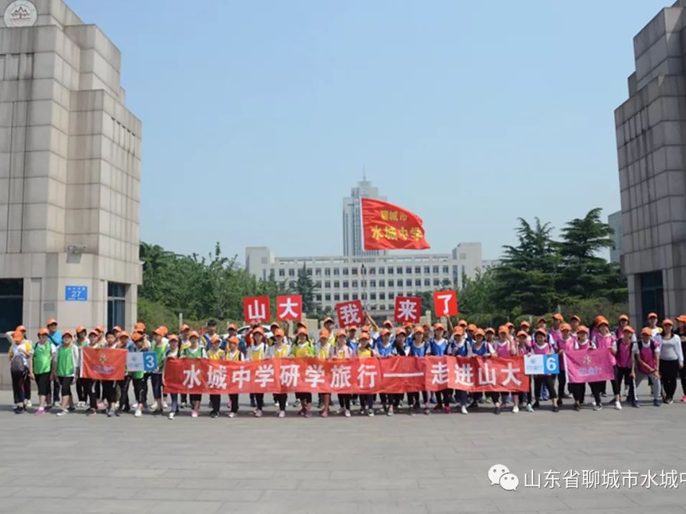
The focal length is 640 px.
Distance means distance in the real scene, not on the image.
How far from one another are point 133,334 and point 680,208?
15.0 meters

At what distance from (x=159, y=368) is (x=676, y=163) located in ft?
49.4

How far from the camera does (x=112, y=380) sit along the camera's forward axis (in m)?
13.1

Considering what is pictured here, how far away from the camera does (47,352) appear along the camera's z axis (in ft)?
43.8

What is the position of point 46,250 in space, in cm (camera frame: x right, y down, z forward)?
(-797, -16, 1737)

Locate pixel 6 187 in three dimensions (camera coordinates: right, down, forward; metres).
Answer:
(-9.20, -1.90, 17.67)

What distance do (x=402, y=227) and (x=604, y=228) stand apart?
28.2m

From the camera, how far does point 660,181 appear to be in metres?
18.6

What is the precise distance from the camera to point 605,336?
1296 centimetres

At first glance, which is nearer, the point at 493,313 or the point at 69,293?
the point at 69,293

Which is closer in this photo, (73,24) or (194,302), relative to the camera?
(73,24)

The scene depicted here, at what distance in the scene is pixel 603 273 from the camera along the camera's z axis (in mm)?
40972

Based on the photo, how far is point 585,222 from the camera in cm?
4171

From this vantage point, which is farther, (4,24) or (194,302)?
(194,302)

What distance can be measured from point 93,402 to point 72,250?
6.24m

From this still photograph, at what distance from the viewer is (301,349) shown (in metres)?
13.1

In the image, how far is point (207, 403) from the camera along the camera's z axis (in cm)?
1517

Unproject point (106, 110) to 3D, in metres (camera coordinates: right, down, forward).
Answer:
(-7.02, -4.35, 19.14)

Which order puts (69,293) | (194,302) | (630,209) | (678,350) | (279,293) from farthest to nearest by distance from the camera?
(279,293), (194,302), (630,209), (69,293), (678,350)

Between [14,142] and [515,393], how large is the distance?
14.7m

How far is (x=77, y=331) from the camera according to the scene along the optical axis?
45.4 ft

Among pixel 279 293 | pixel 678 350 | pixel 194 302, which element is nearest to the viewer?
pixel 678 350

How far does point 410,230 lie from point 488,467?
11359 millimetres
